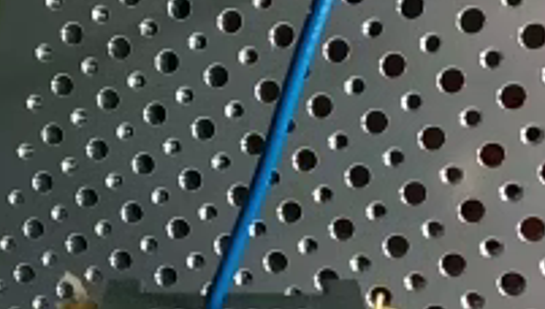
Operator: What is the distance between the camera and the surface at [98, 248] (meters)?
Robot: 0.320 m
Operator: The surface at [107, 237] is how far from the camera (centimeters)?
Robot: 31.9 cm
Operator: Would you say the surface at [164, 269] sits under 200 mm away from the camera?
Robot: no
